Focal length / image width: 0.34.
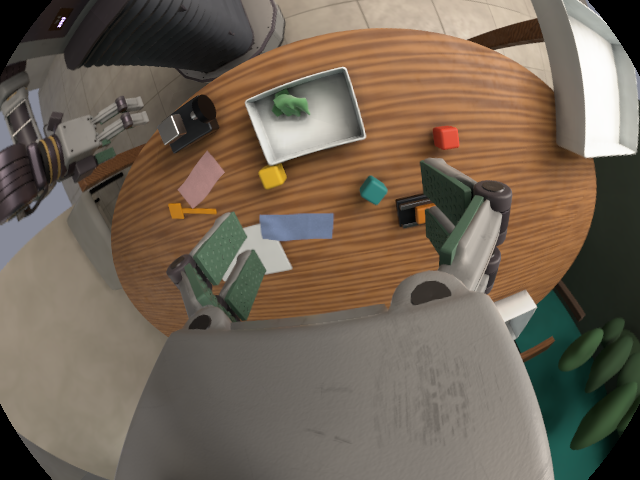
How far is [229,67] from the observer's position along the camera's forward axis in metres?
0.702

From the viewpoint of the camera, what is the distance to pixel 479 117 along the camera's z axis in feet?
1.239

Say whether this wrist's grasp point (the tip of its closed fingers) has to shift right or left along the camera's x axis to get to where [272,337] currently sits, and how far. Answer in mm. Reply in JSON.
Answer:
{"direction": "left", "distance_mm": 17}

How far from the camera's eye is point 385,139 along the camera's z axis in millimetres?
447

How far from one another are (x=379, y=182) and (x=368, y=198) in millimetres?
47

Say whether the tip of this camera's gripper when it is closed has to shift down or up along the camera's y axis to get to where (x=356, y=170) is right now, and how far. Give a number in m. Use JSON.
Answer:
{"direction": "up", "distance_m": 0.156}

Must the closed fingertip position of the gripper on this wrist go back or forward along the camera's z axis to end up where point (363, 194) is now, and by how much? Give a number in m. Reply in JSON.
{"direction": "forward", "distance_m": 0.350}

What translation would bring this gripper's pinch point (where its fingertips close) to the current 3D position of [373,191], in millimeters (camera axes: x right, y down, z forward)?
(113, -99, 343)

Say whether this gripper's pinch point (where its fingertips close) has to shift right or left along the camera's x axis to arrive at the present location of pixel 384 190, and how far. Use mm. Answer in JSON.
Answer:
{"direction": "right", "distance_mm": 139}

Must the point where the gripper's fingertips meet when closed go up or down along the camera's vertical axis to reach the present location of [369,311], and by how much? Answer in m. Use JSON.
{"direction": "down", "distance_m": 0.026}

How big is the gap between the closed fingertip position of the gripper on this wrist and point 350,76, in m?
0.424

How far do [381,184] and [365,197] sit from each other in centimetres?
4.9

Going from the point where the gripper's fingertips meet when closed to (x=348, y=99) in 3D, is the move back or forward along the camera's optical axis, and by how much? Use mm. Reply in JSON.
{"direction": "forward", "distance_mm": 271}

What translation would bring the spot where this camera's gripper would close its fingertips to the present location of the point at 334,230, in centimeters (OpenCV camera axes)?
(3.2, -1.6, 46.6)

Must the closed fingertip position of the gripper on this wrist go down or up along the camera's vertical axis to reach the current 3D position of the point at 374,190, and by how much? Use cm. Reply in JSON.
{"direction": "up", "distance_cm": 10.1}

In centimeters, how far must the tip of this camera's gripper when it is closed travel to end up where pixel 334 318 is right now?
8.9

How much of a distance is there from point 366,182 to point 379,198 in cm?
4.8

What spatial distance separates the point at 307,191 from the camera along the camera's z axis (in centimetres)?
53.5

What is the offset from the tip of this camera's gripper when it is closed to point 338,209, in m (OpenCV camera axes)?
(0.041, -0.069, 0.429)

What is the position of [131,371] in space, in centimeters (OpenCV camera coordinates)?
(-197.2, 137.6, 134.4)
